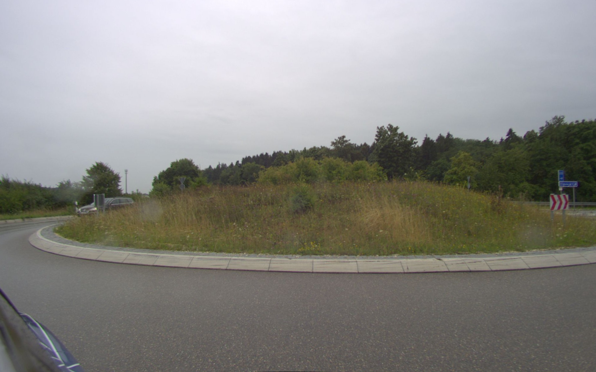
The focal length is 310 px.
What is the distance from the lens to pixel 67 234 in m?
9.71

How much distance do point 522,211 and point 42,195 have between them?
119 ft

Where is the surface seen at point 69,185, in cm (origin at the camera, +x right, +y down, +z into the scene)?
(-2583, 9, 3570)

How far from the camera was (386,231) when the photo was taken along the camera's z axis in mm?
7546

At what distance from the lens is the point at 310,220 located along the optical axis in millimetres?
9214

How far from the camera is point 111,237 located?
340 inches

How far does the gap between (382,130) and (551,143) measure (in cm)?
2190

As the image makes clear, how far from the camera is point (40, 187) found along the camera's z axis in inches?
1343

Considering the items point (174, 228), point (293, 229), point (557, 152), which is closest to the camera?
point (293, 229)

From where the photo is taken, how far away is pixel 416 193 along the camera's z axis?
1197cm

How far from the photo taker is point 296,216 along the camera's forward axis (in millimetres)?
9548

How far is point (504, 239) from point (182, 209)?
1031 cm

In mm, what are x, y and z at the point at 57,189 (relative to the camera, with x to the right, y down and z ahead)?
(-26694, 484, 35120)

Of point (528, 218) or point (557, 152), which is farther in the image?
point (557, 152)

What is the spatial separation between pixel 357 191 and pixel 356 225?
2.91 m

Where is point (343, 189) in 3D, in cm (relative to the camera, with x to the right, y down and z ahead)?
(195, 17, 1201)

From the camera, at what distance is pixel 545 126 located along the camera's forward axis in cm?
4471

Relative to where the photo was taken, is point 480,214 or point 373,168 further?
point 373,168

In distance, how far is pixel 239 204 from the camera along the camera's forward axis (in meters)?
11.5

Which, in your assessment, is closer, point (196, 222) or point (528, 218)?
point (196, 222)

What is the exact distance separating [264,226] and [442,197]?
658 cm

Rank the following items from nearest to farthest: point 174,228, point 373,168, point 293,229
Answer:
1. point 293,229
2. point 174,228
3. point 373,168

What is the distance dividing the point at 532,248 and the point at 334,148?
48225mm
